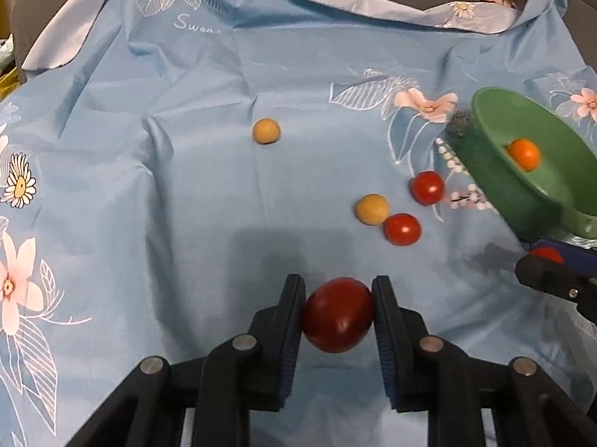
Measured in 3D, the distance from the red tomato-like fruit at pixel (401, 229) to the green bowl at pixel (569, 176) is 28.1 centimeters.
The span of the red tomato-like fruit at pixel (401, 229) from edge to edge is 3.0 centimeters.
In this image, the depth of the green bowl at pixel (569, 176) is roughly 33.2 centimeters.
